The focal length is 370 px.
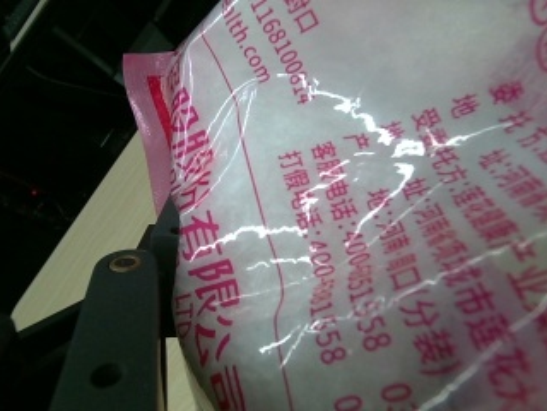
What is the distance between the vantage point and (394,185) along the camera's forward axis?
7.9 centimetres

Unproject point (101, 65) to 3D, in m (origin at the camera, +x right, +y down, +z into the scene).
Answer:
(-0.697, -0.565, 1.455)

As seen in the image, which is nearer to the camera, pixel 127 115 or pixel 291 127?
pixel 291 127

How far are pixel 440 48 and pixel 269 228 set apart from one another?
0.054 metres

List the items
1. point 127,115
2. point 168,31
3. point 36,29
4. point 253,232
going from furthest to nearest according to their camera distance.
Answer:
point 127,115, point 168,31, point 36,29, point 253,232

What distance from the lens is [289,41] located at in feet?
0.293

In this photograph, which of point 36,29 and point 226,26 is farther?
point 36,29

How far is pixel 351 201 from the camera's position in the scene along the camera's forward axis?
8.0 centimetres

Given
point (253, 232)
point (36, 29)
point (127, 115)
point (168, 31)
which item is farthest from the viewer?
point (127, 115)

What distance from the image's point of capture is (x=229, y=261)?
0.079 metres

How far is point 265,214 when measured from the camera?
0.082 metres

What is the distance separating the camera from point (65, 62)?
1574 mm

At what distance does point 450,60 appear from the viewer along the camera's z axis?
0.271ft

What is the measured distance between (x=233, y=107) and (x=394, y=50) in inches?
1.54

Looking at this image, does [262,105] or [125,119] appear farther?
[125,119]

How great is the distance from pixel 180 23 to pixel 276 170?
3.969 ft

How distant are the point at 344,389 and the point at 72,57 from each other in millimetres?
1798

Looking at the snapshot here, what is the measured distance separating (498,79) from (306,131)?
41 mm

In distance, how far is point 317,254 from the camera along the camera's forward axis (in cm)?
7.7

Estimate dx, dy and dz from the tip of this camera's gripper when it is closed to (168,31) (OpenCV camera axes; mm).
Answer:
(-318, -523, 998)

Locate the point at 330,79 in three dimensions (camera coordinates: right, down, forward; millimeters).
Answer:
(13, -30, 88)

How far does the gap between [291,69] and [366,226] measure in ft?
0.137

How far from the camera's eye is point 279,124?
8.8cm

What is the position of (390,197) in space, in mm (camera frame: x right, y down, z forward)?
(24, -2, 79)

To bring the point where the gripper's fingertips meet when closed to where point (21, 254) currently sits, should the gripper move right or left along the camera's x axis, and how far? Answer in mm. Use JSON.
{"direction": "left", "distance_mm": 924}

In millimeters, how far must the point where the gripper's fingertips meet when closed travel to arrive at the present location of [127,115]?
2021

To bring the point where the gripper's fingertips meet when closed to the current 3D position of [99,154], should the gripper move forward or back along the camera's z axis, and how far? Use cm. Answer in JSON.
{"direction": "forward", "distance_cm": 143.2}
